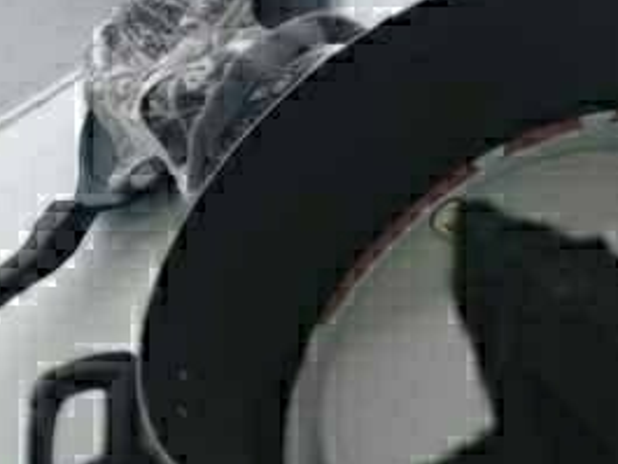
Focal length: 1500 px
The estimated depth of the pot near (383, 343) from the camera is 63 cm.
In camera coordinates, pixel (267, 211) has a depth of 64 cm.
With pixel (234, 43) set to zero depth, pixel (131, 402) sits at -21 cm.
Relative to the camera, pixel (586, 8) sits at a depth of 58 cm.
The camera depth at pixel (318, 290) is 66 cm.
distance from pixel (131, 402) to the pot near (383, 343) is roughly 11 cm
